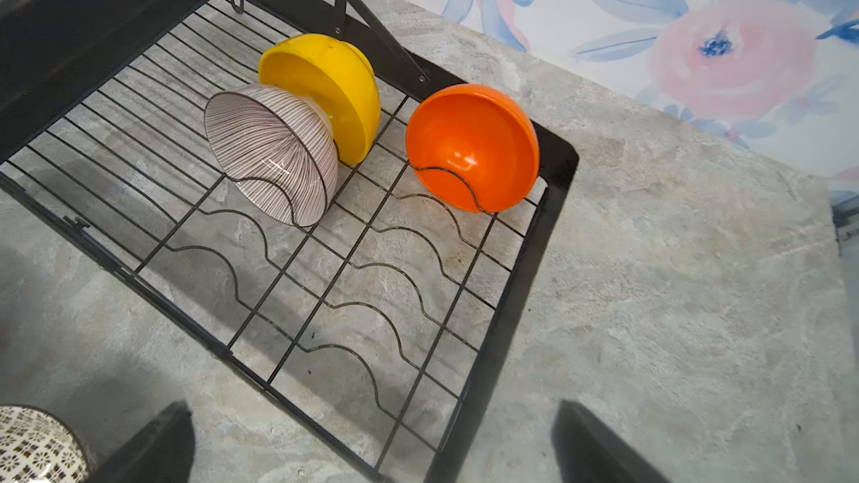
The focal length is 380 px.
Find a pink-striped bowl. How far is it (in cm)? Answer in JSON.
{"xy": [272, 152], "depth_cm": 32.8}
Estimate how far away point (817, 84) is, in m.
0.378
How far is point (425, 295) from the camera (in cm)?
32.7
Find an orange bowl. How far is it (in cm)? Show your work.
Location: (472, 147)
Edge pixels: (437, 92), (512, 207)
Size in pixels = sqrt((512 - 437)**2 + (207 - 92)**2) = 137 px
Actual size ~ 11.1 cm
Depth = focal length * actual size / size in pixels = 380 * 11.1 / 137 = 30.8 cm
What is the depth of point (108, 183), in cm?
33.6
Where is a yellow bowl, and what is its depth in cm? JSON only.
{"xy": [325, 82], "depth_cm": 27.7}
